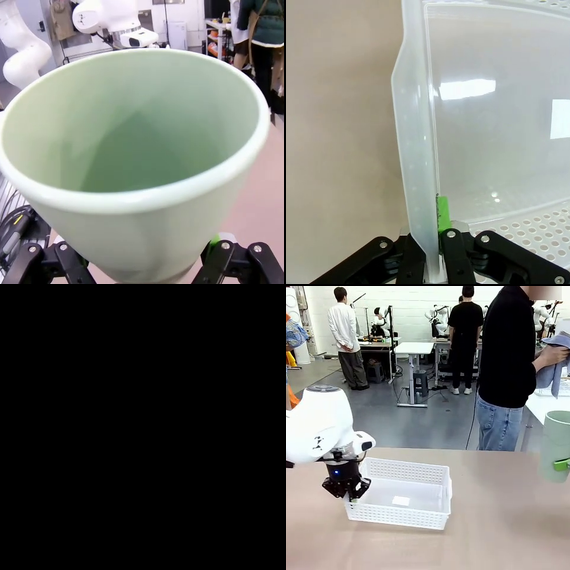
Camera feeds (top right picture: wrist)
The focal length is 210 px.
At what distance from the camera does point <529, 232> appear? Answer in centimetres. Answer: 16.3 cm
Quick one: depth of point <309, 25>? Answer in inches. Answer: 6.0 in
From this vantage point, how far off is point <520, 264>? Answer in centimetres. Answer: 7.3 cm
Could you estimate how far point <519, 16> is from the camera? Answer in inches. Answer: 5.8 in
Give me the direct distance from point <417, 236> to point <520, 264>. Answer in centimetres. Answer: 5.1 cm
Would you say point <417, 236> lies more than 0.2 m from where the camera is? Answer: Nope
